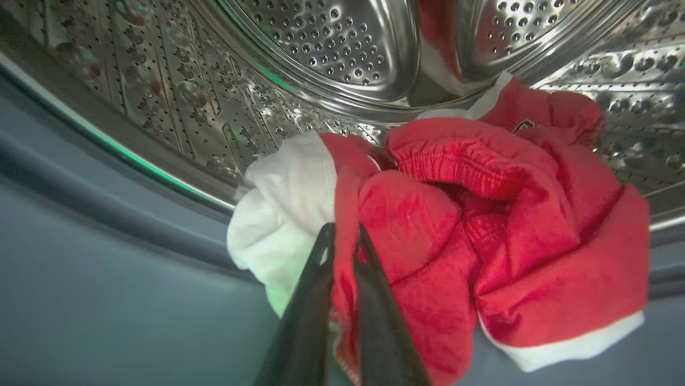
[INFO] camera range to the steel drum @ x=331, y=43: 13 inches
[INFO] 3D distance between the point at x=334, y=60 and the point at x=385, y=25: 3 inches
[INFO] depth reading for the point at x=482, y=26: 11 inches
[INFO] camera-to-point at x=121, y=158 distance: 5 inches
[INFO] line length the steel drum @ x=331, y=43 to the point at x=121, y=158: 11 inches
[INFO] measured depth of the point at x=502, y=52: 12 inches
[INFO] closer one (the point at x=103, y=185, the point at x=385, y=25): the point at x=103, y=185
[INFO] depth of the point at x=334, y=60: 13 inches
